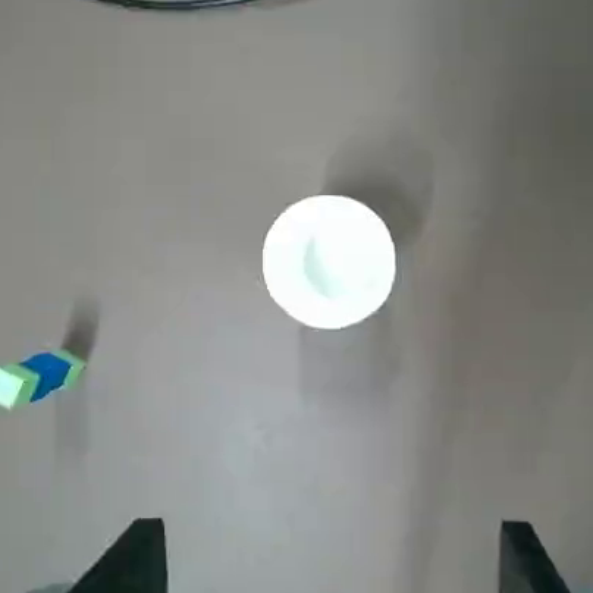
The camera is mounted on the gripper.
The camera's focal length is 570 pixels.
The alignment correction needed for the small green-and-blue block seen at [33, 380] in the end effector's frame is 0.21 m to the left and 0.00 m up.
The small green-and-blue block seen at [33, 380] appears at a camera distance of 0.37 m.
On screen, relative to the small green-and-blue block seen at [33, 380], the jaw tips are lower.
